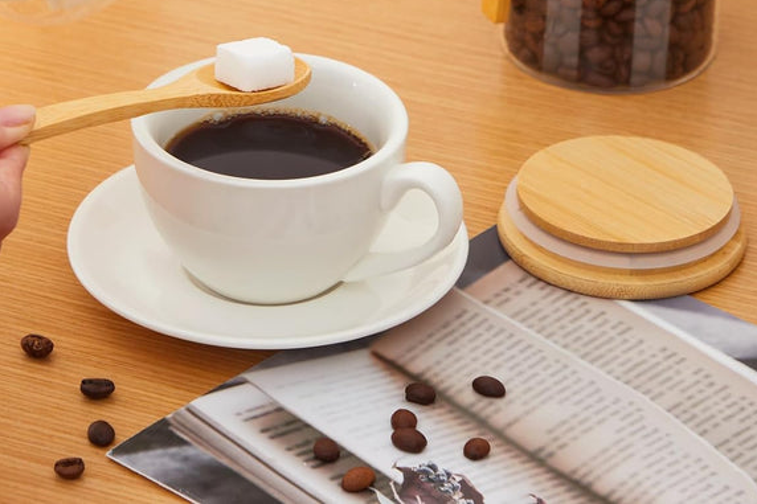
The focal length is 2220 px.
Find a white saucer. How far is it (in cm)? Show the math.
Position in the image: (222, 322)
Opposite edges: (72, 262), (437, 298)
Span in the image = √((437 − 72)² + (298 − 262)²) = 367 px
True span ≈ 13.4 cm
Depth = focal length × true span ÷ span in the image = 2220 × 13.4 ÷ 367 = 81.1 cm
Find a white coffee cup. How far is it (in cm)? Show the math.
Position in the image: (293, 212)
Opposite edges: (152, 214), (454, 180)
Span in the image = √((454 − 152)² + (214 − 180)²) = 304 px
True span ≈ 10.8 cm
Depth = focal length × true span ÷ span in the image = 2220 × 10.8 ÷ 304 = 78.9 cm
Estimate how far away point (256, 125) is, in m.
0.839
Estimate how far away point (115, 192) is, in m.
0.868
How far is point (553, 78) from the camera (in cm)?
98.0
